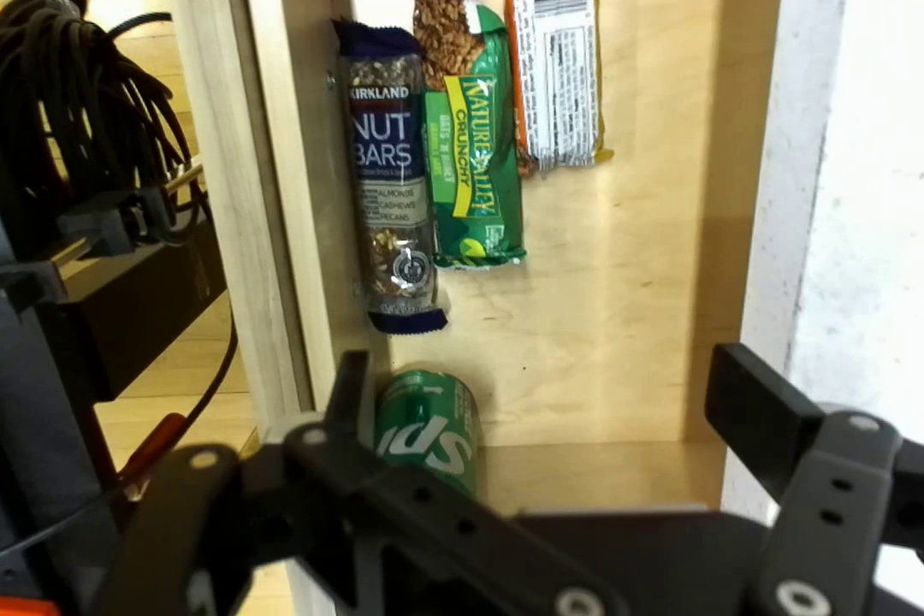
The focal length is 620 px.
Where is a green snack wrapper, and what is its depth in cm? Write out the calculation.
Position in the image: (469, 109)
Edges: (427, 140), (514, 134)
Size in the image = √((514 - 427)² + (140 - 134)²) = 87 px
True size ≈ 4.0 cm
Depth = focal length · true size / size in the image = 620 · 4.0 / 87 = 28.5 cm
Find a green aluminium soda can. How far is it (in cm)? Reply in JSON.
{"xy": [427, 403], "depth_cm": 32.9}
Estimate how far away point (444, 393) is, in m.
0.34
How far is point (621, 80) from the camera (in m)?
0.30
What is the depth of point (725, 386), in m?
0.15
